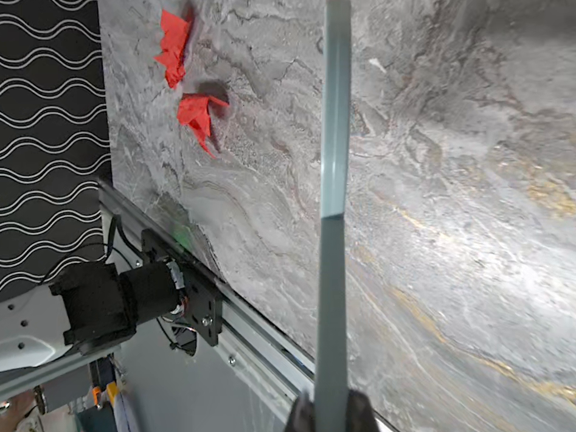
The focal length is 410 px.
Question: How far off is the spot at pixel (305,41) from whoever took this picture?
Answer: Roughly 300 mm.

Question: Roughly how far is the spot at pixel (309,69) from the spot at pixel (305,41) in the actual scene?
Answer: Estimated: 20 mm.

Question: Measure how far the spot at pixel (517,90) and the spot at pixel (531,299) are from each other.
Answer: Around 104 mm.

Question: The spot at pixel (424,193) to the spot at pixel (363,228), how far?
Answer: They're about 59 mm apart.

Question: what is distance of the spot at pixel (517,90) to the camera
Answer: Looks like 192 mm.

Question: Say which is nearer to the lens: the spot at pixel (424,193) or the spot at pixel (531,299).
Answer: the spot at pixel (531,299)

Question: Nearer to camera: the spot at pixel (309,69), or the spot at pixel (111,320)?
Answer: The spot at pixel (309,69) is nearer the lens.

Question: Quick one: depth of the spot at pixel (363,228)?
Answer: I'd estimate 294 mm.

